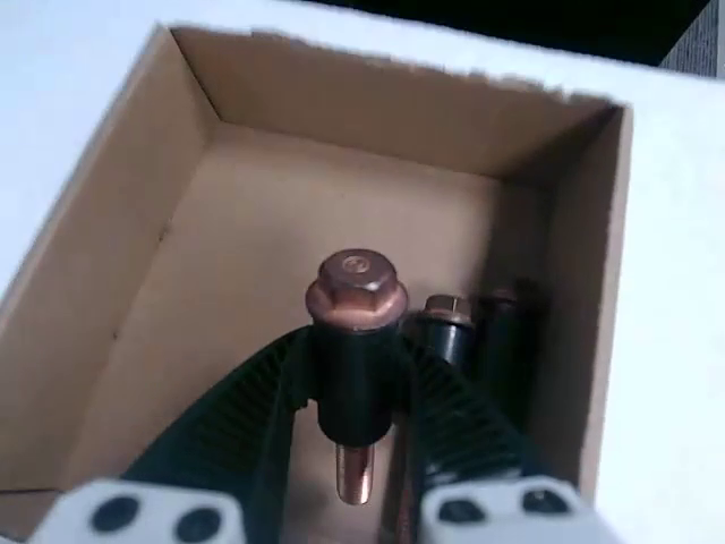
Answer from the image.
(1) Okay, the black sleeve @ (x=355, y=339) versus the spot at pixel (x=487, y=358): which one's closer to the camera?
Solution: The black sleeve @ (x=355, y=339).
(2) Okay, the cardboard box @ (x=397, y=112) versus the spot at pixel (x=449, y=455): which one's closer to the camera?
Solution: The spot at pixel (x=449, y=455).
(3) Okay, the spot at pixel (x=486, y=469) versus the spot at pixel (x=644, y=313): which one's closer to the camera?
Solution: The spot at pixel (x=486, y=469).
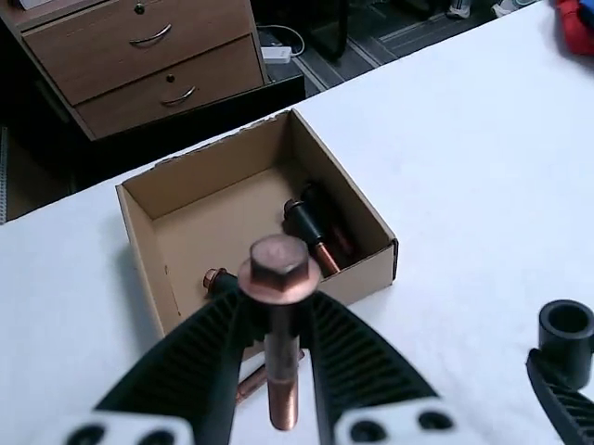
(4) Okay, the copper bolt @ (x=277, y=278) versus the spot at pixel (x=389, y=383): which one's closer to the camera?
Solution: The spot at pixel (x=389, y=383).
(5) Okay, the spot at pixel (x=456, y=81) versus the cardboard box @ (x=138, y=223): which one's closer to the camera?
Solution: The cardboard box @ (x=138, y=223).
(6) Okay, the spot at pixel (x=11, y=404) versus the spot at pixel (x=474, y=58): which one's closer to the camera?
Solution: The spot at pixel (x=11, y=404).
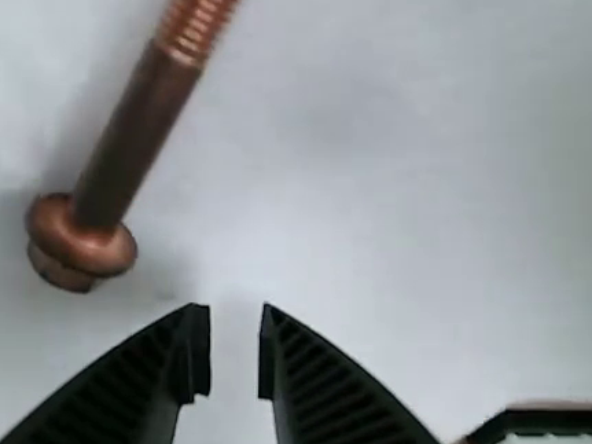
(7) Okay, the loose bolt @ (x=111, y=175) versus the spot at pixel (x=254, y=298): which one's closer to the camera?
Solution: The loose bolt @ (x=111, y=175).
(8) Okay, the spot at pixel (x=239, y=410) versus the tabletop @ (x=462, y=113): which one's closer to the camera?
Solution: The tabletop @ (x=462, y=113).
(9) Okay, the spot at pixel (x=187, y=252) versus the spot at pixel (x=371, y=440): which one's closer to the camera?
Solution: The spot at pixel (x=371, y=440).
